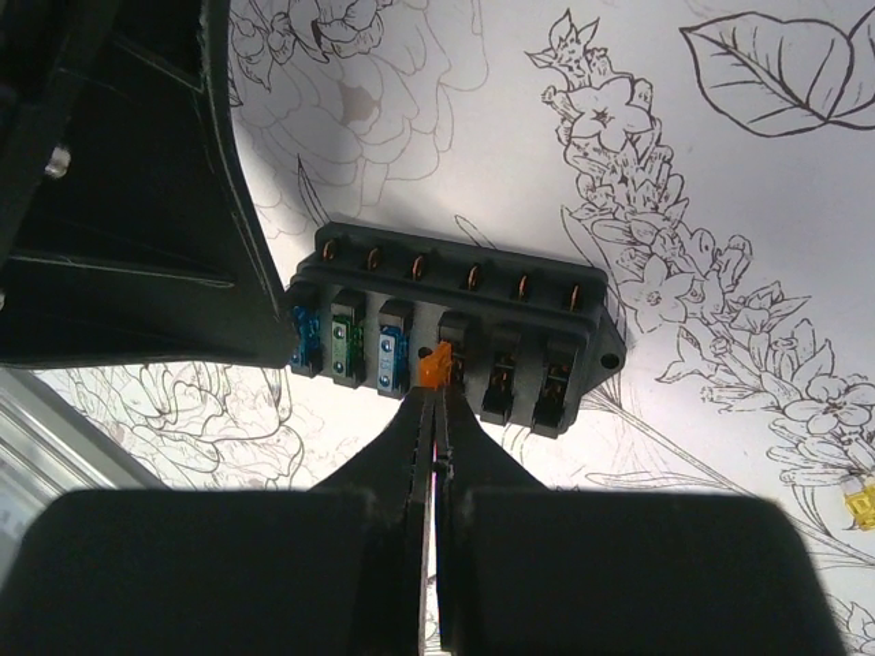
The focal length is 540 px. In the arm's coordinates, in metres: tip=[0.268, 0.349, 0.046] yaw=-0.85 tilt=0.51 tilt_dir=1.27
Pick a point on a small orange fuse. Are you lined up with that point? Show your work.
Small orange fuse: at (435, 368)
Where the gripper would land: (459, 332)
Error right in the image ≈ 0.002 m
Error up in the image ≈ 0.007 m, ignoring height (the point only appears below the landing spot because of the viewpoint)
Image right, in the arm's axes = (cos(yaw), sin(yaw)) = (cos(-0.85), sin(-0.85)) = (0.660, -0.751)
Image up, in the arm's axes = (-sin(yaw), cos(yaw)) = (0.751, 0.660)
Move = error right × image right + error up × image up = 0.002 × (0.660, -0.751) + 0.007 × (0.751, 0.660) = (0.007, 0.003) m
Goal = tip + move = (0.268, 0.349) + (0.007, 0.003) = (0.275, 0.352) m
Length of the move = √(0.007² + 0.003²) = 0.008 m
Lined up (within 0.02 m)? 0.008 < 0.02, so yes
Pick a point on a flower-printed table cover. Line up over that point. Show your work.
Flower-printed table cover: at (678, 146)
Where the gripper would land: (459, 332)
Error right in the image ≈ 0.058 m
Error up in the image ≈ 0.063 m
Image right, in the arm's axes = (cos(yaw), sin(yaw)) = (cos(-0.85), sin(-0.85)) = (0.660, -0.751)
Image up, in the arm's axes = (-sin(yaw), cos(yaw)) = (0.751, 0.660)
Move = error right × image right + error up × image up = 0.058 × (0.660, -0.751) + 0.063 × (0.751, 0.660) = (0.086, -0.002) m
Goal = tip + move = (0.268, 0.349) + (0.086, -0.002) = (0.354, 0.347) m
Length of the move = √(0.086² + (-0.002)²) = 0.086 m
Lined up to begin with (within 0.02 m)? 0.086 ≥ 0.02, so no
